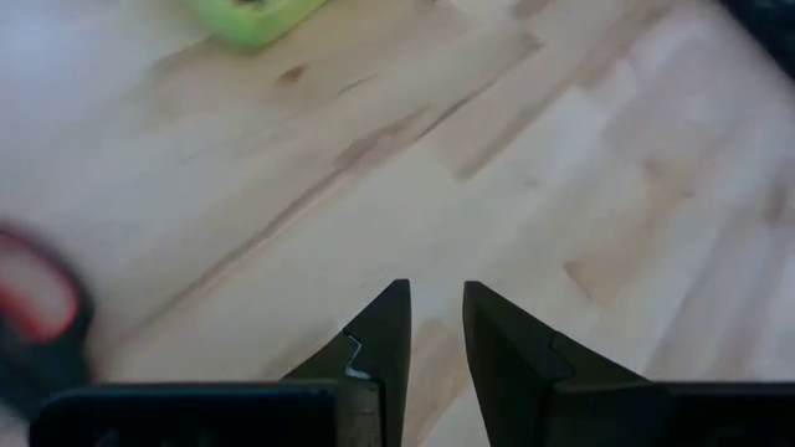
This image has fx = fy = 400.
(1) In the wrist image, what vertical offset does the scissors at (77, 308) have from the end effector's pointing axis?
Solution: 4.1 cm down
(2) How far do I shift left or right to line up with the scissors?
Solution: 15.7 cm to the left
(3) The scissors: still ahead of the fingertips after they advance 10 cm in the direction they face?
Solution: No
